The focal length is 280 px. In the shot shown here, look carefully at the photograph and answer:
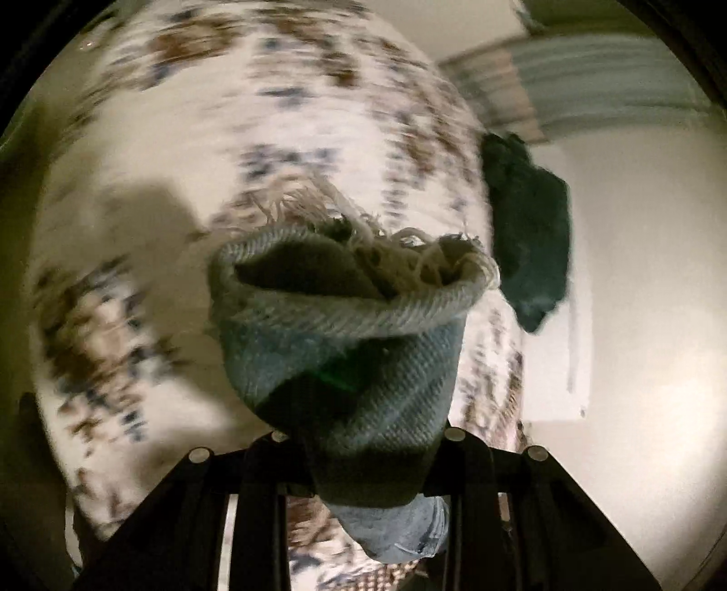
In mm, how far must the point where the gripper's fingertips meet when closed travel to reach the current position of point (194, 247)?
275

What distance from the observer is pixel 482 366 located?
92.3 centimetres

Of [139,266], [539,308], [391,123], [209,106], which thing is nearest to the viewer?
[139,266]

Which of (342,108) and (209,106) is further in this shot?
(342,108)

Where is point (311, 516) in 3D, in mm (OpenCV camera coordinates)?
(-91, 351, 365)

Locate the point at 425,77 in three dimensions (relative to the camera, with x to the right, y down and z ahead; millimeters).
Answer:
(231, -876, 771)

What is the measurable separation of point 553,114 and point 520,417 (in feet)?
6.708

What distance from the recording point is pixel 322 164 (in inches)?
16.71

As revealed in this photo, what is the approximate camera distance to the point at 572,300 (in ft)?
4.614

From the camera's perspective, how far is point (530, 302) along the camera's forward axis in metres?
1.290

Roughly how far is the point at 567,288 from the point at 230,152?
1844 millimetres

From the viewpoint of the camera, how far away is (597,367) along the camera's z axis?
130.5cm

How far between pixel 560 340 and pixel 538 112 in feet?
4.829

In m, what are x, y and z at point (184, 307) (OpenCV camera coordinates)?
(-0.209, -0.001, 0.273)

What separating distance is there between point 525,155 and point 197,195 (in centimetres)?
132.2

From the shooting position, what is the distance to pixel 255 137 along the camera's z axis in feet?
1.089

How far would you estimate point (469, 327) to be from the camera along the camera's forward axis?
2.742 ft

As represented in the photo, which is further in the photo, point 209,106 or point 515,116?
point 515,116

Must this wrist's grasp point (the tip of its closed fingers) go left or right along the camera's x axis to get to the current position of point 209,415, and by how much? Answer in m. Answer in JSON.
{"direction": "left", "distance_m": 0.195}

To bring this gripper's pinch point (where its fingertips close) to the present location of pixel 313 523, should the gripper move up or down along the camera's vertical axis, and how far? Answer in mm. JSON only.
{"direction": "down", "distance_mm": 336}

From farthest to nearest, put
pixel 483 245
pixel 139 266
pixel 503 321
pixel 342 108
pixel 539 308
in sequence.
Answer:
pixel 539 308 → pixel 503 321 → pixel 483 245 → pixel 342 108 → pixel 139 266

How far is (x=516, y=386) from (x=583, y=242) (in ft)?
3.321

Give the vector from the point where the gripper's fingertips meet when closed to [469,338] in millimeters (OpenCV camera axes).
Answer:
(327, 63, 701)

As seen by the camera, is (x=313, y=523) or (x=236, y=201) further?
(x=313, y=523)

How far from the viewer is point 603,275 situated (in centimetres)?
128.0

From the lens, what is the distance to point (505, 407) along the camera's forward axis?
1193 mm

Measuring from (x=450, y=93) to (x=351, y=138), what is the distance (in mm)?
881
